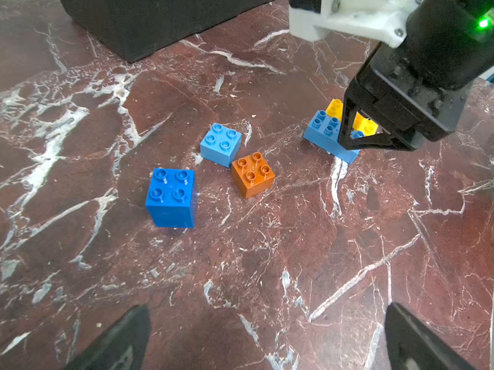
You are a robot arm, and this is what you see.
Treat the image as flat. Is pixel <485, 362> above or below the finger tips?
below
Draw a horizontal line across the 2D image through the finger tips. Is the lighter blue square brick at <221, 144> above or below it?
above
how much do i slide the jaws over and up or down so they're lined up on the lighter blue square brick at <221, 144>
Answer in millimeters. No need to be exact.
left: 43; up: 6
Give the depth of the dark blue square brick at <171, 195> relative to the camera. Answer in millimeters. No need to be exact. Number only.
185
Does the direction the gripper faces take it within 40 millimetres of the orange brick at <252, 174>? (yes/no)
yes
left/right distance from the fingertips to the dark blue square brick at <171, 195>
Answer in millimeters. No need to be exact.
left: 71
